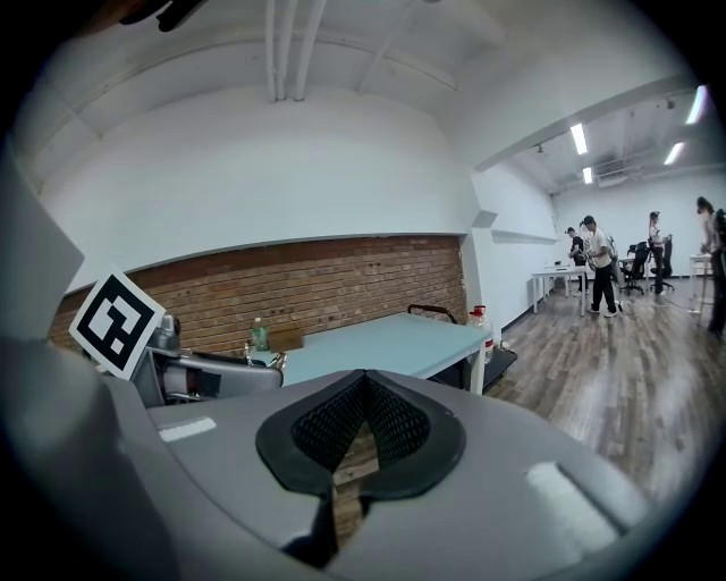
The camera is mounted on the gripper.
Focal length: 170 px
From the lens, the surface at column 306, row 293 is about 1.2 m away.
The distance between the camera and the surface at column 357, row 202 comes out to 1.2 m.
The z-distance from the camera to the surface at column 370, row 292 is 1.3 m.
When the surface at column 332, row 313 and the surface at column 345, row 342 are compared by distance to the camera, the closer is the surface at column 345, row 342.
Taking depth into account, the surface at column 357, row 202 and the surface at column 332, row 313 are 0.8 m apart.
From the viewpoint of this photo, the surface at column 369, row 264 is 1.3 m away.
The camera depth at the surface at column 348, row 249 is 1.3 m.
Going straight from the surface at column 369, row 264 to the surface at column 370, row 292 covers 0.2 m.
